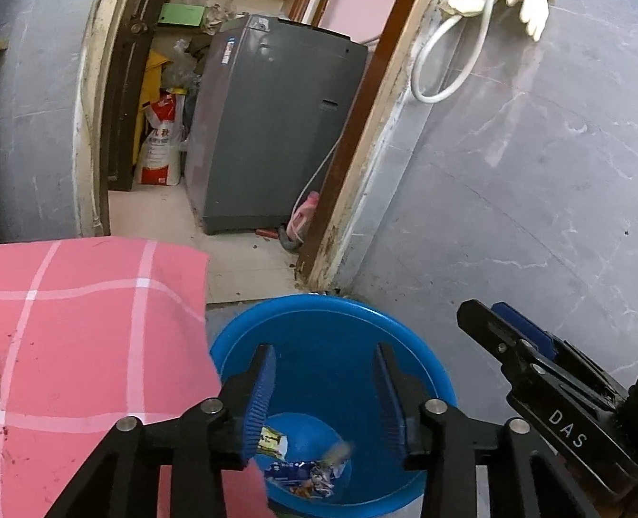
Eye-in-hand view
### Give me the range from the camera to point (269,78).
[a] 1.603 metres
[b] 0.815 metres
[b] 0.815 metres

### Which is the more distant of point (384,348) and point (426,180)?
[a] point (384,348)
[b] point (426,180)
[b] point (426,180)

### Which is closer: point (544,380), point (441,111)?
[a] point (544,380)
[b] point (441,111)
[a] point (544,380)

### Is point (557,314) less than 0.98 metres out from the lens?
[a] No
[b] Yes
[b] Yes

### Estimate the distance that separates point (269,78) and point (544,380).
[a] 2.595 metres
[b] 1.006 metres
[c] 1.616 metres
[b] 1.006 metres

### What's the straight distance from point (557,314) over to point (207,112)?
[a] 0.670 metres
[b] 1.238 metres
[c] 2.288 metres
[b] 1.238 metres

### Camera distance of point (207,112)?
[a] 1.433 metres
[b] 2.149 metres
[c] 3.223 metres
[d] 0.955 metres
[d] 0.955 metres

